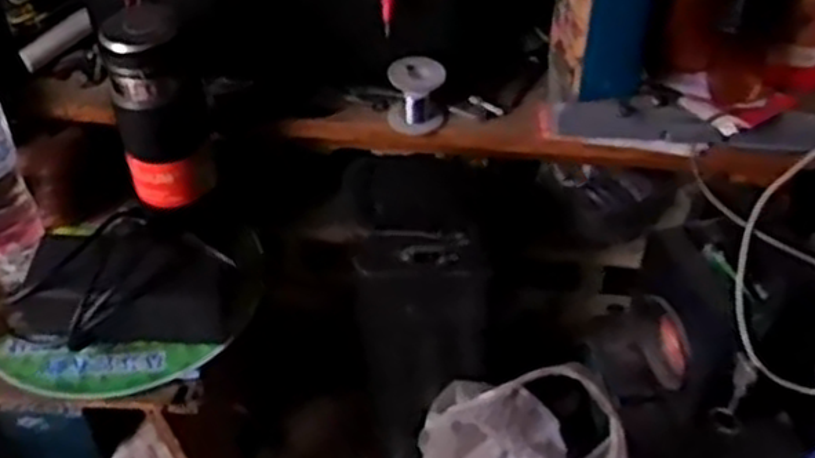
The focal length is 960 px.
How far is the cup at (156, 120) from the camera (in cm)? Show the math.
Edges: (134, 4), (185, 207)
True span ~ 18.0 cm
Apparent span = sqrt((185 - 134)**2 + (207 - 4)**2) = 209 px
Distance from the camera = focal length * true span / apparent span = 960 * 18.0 / 209 = 82.7 cm
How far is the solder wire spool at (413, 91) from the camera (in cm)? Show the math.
Edges: (416, 56), (416, 136)
True span ~ 7.3 cm
Apparent span = 136 - 56 = 80 px
Distance from the camera = focal length * true span / apparent span = 960 * 7.3 / 80 = 87.6 cm
